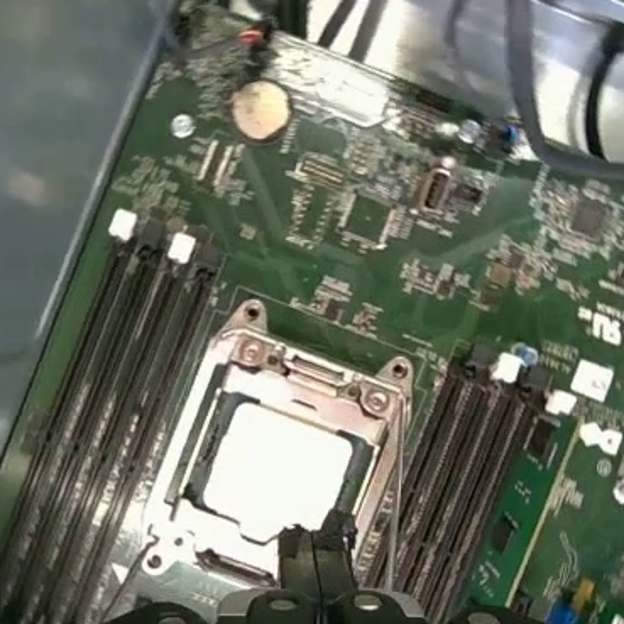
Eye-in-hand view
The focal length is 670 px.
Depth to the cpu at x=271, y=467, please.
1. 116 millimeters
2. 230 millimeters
2

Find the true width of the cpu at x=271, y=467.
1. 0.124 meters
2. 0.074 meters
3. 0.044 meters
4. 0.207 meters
3

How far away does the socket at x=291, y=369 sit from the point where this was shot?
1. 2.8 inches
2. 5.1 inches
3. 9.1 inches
3

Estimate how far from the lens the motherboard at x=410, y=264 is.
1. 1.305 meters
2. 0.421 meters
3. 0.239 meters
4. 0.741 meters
3

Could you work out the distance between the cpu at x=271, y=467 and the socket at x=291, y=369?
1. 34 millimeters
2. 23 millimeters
1

